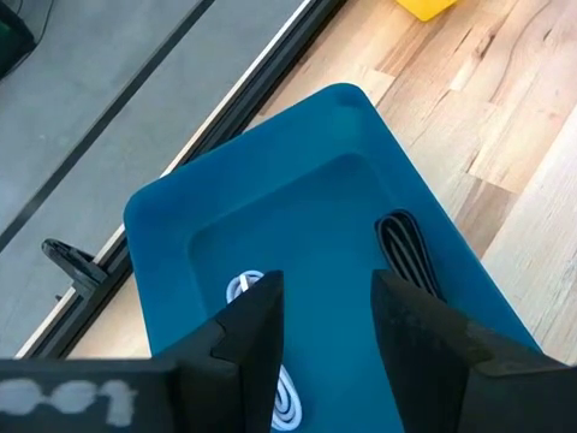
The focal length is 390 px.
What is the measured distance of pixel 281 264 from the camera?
0.968ft

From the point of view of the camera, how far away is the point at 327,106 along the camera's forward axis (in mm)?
271

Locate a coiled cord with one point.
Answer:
(408,254)

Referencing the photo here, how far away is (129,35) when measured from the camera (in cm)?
194.7

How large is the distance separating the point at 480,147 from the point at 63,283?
1.530 metres

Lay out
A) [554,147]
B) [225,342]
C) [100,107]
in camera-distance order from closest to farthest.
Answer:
[225,342] < [554,147] < [100,107]

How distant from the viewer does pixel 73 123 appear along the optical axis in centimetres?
179.8

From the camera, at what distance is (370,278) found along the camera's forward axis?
0.890 ft

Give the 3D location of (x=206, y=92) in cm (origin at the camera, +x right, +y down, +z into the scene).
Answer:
(-33.9, -51.2, 161.3)

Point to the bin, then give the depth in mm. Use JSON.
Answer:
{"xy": [271, 194], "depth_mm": 321}

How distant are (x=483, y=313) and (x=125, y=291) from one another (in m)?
0.269

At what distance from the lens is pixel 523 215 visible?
0.837 feet

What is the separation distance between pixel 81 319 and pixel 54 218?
1487 mm

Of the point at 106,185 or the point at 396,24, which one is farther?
the point at 106,185

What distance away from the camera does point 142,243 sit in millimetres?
272

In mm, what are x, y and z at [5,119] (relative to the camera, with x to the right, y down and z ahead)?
(-1427, -488, 1974)

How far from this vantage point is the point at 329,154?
1.019ft

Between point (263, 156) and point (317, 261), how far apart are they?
0.286 ft

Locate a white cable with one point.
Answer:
[287,404]

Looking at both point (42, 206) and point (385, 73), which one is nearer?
point (385, 73)
